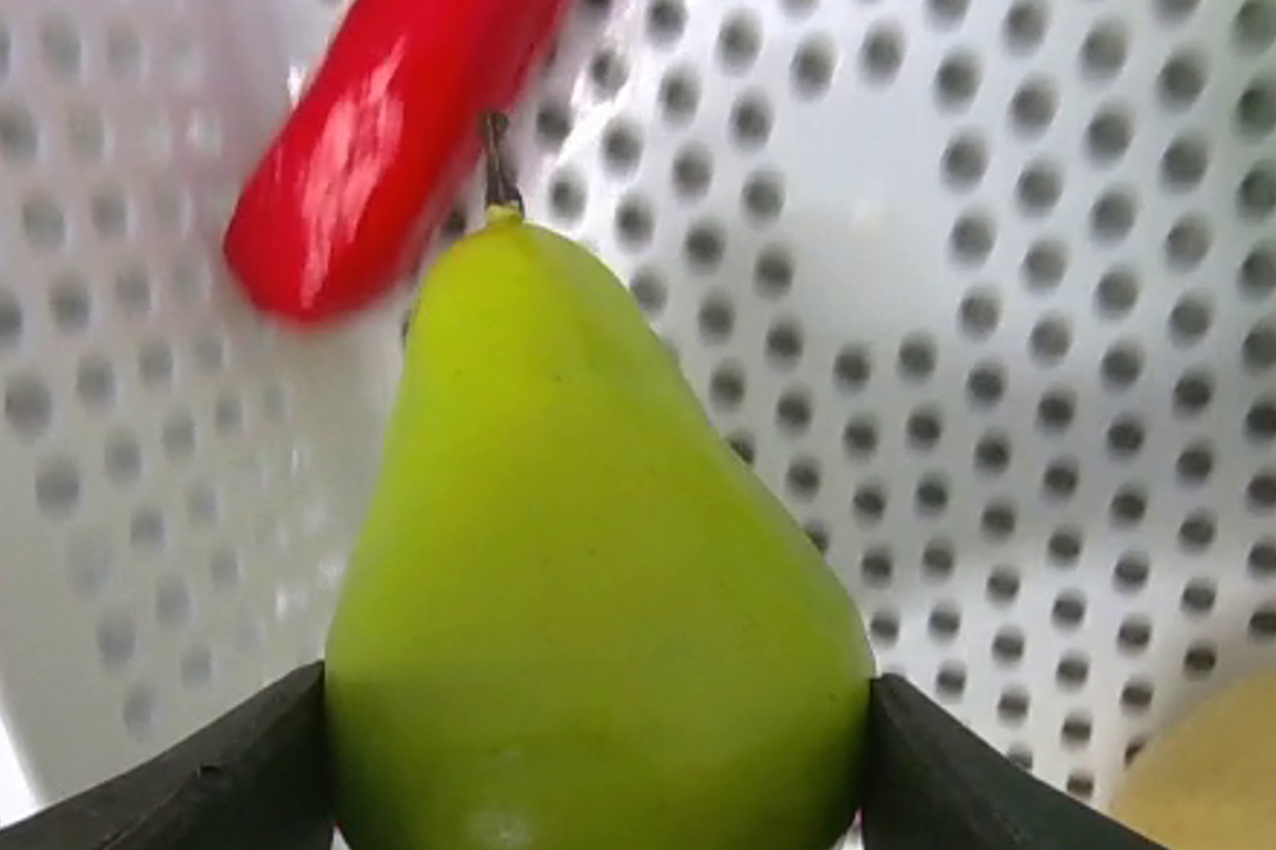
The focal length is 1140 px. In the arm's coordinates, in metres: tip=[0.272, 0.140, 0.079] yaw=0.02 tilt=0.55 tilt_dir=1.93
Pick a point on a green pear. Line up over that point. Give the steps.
Green pear: pixel (598, 665)
Going straight down, the gripper lands at: (596, 701)
Gap right in the image ≈ 0.006 m
Gap up in the image ≈ 0.018 m
Image right, in the arm's axes = (cos(yaw), sin(yaw)) = (cos(0.02), sin(0.02)) = (1.000, 0.020)
Image up, in the arm's axes = (-sin(yaw), cos(yaw)) = (-0.020, 1.000)
Move = gap right × image right + gap up × image up = 0.006 × (1.000, 0.020) + 0.018 × (-0.020, 1.000) = (0.006, 0.018) m
Goal = tip + move = (0.272, 0.140) + (0.006, 0.018) = (0.278, 0.158) m
Distance to move = √(0.006² + 0.018²) = 0.019 m
Lined up before moving (within 0.02 m)? 0.019 < 0.02, so yes
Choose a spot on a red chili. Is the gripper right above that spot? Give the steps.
Red chili: pixel (445, 36)
Going straight down, the gripper lands at: (596, 701)
Gap right in the image ≈ -0.030 m
Gap up in the image ≈ 0.084 m
Image right, in the arm's axes = (cos(yaw), sin(yaw)) = (cos(0.02), sin(0.02)) = (1.000, 0.020)
Image up, in the arm's axes = (-sin(yaw), cos(yaw)) = (-0.020, 1.000)
Move = gap right × image right + gap up × image up = -0.030 × (1.000, 0.020) + 0.084 × (-0.020, 1.000) = (-0.032, 0.083) m
Goal = tip + move = (0.272, 0.140) + (-0.032, 0.083) = (0.240, 0.223) m
Distance to move = √((-0.032)² + 0.083²) = 0.089 m
Lined up (within 0.02 m)? 0.089 ≥ 0.02, so no
